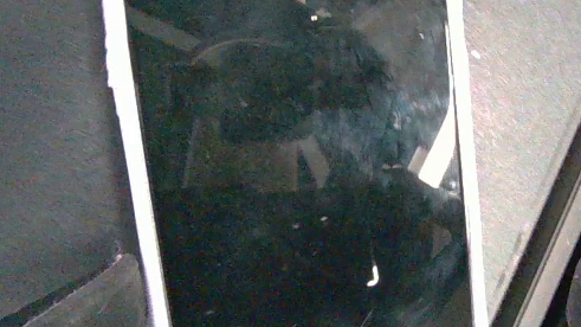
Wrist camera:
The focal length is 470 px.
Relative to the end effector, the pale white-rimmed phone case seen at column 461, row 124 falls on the right.
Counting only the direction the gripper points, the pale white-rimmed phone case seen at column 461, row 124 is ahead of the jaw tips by 0.039 m.
